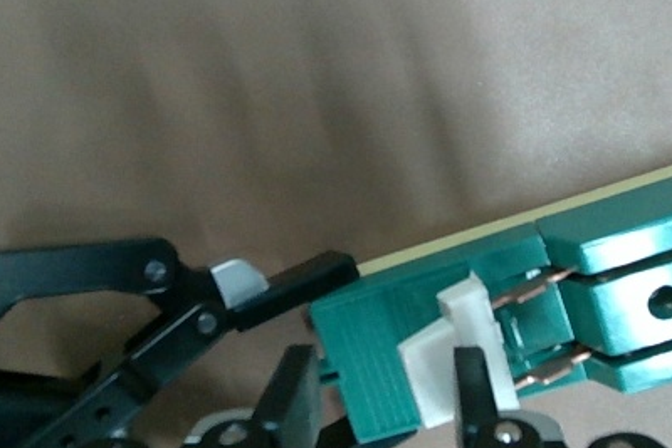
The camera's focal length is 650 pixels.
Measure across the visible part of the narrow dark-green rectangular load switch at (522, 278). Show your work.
Physical span ≈ 4.8 cm
Endpoints: (505, 221), (554, 386)
Span in the image = √((554 − 505)² + (386 − 221)²) = 172 px
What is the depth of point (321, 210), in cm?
20.5
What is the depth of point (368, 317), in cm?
17.8
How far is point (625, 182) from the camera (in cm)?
19.7
